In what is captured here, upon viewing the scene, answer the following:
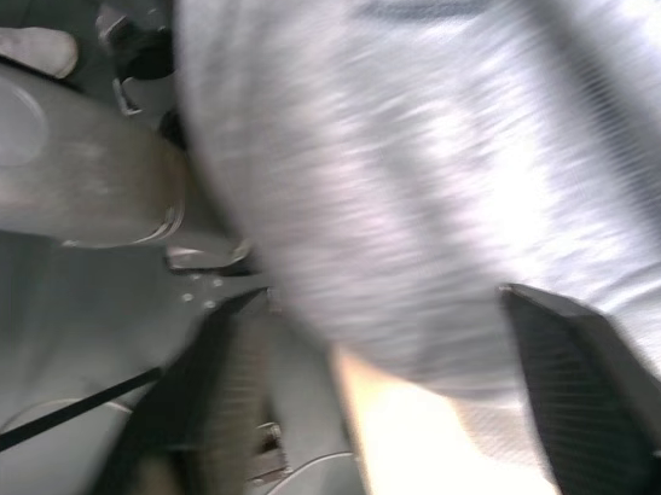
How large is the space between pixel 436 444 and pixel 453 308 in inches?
2.10

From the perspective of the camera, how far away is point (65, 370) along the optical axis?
33.48 inches

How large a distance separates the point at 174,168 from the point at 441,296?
0.322m

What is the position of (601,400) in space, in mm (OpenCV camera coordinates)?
(40, 22, 69)

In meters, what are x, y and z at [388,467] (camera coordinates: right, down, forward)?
(0.017, 0.065, 0.139)

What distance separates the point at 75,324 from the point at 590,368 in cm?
93.9

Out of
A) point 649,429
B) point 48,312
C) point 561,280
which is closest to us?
point 649,429

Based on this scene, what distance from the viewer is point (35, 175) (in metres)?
0.260

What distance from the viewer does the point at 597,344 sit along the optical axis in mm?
72

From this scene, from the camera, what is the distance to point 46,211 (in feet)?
0.896

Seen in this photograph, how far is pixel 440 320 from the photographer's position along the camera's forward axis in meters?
0.110

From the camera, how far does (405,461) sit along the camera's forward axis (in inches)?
5.46

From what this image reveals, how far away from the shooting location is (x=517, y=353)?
0.096 m

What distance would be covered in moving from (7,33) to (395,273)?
1012 millimetres

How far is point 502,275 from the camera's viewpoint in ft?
0.349

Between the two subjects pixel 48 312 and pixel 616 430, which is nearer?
pixel 616 430

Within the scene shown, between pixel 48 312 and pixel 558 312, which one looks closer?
pixel 558 312

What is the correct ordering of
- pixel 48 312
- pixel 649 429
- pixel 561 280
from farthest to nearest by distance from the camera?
pixel 48 312
pixel 561 280
pixel 649 429

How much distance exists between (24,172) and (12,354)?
0.758m

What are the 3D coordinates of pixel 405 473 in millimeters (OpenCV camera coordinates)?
(22, 67, 139)

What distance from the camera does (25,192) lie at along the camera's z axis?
256 millimetres

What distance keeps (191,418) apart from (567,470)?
2.40 inches

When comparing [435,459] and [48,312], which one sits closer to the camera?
[435,459]
